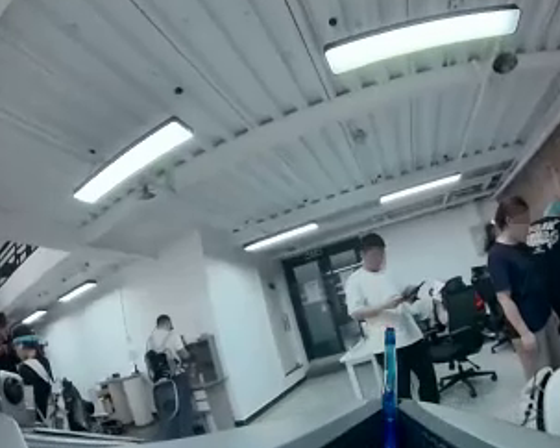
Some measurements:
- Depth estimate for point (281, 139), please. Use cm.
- Roughly 257.7 cm from the viewpoint.
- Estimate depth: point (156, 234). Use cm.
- It's about 442.6 cm away.
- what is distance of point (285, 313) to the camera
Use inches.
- Its depth is about 206.0 in.
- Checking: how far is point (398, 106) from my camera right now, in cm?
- Its depth is about 253.7 cm.
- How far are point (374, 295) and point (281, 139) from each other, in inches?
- They're about 62.1 in apart.
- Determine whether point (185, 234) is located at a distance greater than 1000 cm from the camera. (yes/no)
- No.
